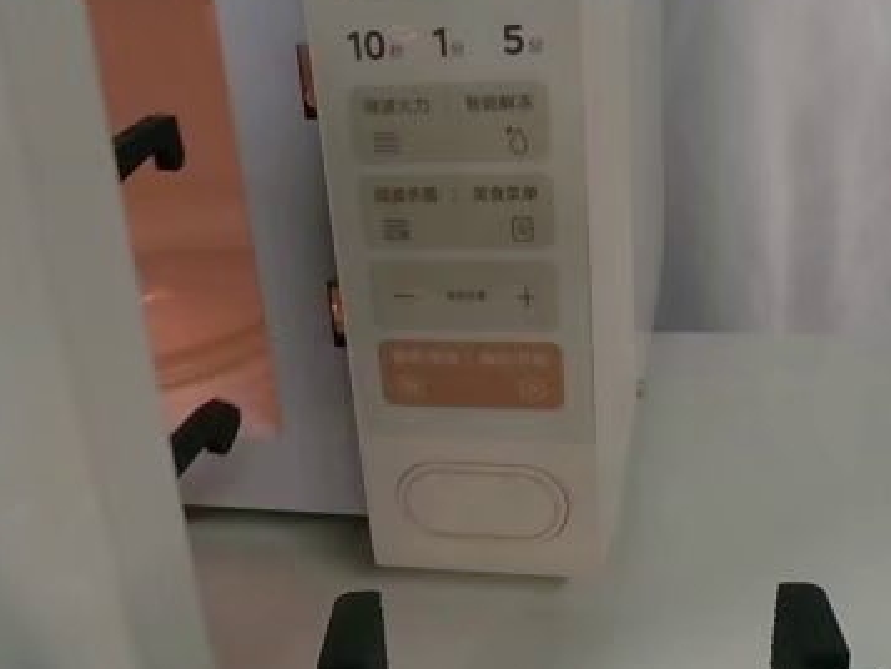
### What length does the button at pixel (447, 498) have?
0.057 m

